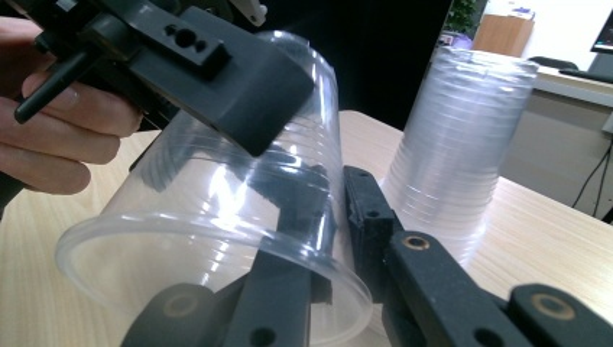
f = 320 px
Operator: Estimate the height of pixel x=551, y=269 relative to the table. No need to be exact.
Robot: 0 in
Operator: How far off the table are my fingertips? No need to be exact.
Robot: 5 in
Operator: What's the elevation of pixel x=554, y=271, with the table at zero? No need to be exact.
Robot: 0 in
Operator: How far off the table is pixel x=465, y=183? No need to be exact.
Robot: 5 in
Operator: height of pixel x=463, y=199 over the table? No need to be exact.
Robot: 4 in
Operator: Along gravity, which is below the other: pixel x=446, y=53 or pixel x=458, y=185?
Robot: pixel x=458, y=185
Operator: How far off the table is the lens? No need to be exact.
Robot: 8 in
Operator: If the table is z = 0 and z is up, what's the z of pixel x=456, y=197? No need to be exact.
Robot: 5 in
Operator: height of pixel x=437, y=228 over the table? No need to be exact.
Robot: 4 in
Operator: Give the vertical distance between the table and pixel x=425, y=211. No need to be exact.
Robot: 4 in
